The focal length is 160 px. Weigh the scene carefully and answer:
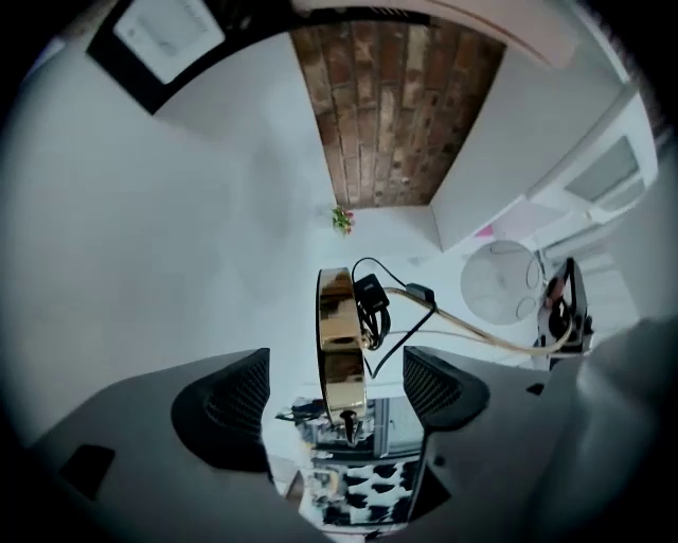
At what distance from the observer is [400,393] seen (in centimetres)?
88.1

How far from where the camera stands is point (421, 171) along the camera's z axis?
0.541 meters

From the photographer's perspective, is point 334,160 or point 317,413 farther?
point 317,413

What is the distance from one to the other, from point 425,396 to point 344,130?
57.8 centimetres

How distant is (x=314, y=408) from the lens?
0.963 meters

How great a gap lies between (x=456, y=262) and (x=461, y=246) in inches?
16.36

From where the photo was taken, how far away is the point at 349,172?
1.835ft

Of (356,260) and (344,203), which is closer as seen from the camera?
(356,260)

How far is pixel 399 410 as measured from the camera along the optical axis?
1091 millimetres

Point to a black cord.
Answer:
(373, 308)

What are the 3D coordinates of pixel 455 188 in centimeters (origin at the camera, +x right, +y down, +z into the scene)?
(39.1, -28.1, 43.8)

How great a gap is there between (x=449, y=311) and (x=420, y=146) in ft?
3.070

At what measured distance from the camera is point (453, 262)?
0.910 metres

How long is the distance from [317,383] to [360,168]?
4.127ft

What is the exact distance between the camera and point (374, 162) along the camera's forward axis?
51.4cm

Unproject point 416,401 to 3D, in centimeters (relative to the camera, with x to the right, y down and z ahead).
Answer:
(4.2, 7.2, 6.8)

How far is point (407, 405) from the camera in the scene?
1.097 meters

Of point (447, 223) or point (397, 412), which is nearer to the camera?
point (447, 223)
